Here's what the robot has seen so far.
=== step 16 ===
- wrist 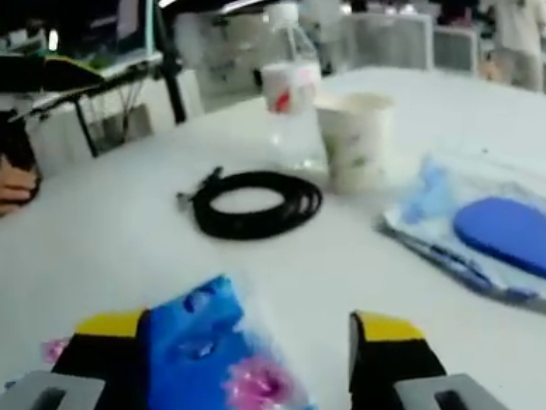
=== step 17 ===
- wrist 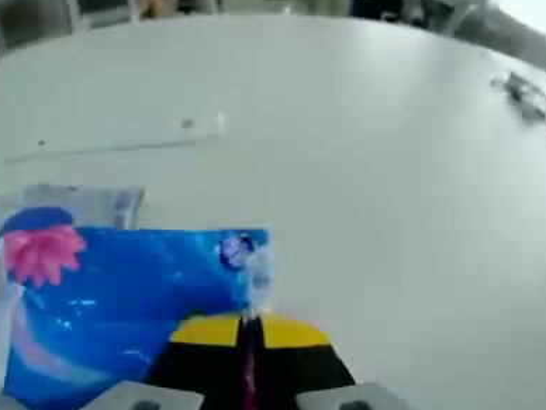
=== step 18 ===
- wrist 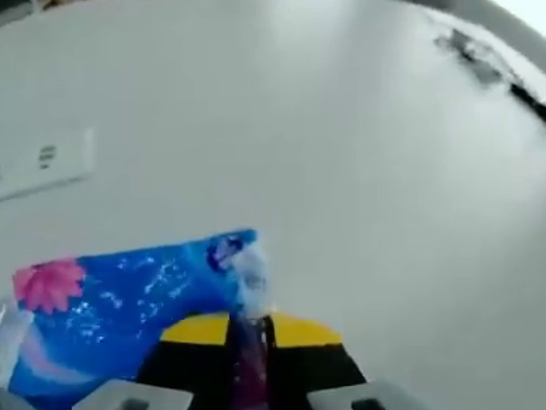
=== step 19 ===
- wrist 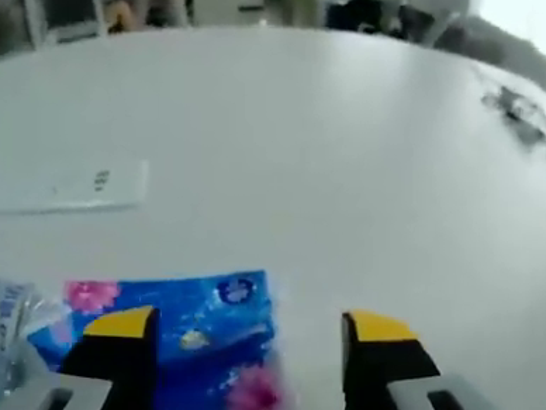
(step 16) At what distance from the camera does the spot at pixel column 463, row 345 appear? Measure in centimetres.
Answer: 12.3
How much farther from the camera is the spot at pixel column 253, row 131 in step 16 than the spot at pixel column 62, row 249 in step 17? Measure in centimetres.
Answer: 36.2
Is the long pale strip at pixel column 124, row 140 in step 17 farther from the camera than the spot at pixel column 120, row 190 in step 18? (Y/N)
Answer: Y
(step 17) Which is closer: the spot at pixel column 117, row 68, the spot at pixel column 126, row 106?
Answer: spot at pixel column 126, row 106
